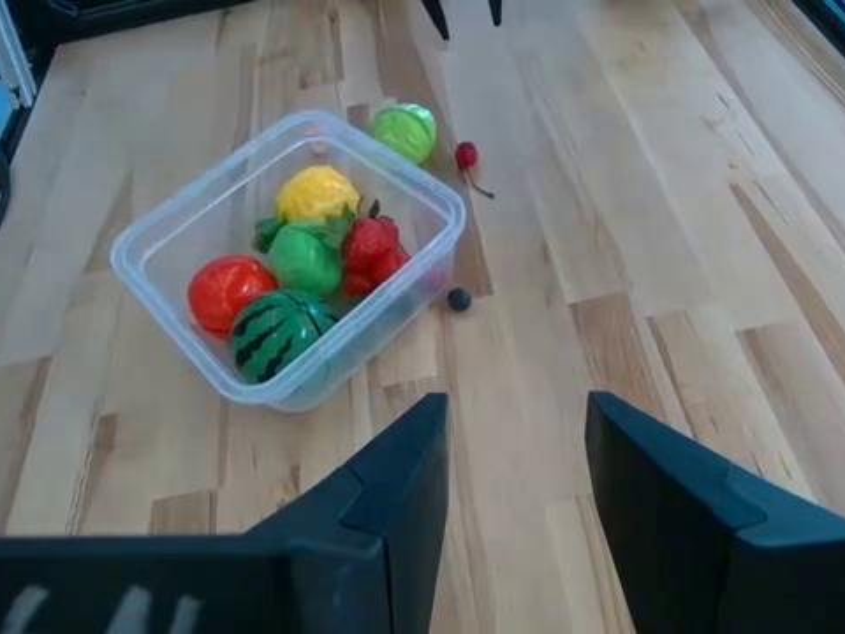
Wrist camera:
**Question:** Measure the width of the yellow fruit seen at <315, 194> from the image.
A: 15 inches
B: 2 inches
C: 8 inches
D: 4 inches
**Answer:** B

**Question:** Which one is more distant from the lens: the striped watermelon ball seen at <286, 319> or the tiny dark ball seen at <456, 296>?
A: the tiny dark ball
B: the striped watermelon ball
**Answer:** A

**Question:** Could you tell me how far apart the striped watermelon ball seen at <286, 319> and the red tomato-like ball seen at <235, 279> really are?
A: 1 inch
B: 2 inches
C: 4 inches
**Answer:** B

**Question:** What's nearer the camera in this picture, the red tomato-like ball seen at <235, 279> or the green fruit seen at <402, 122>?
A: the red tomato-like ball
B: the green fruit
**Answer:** A

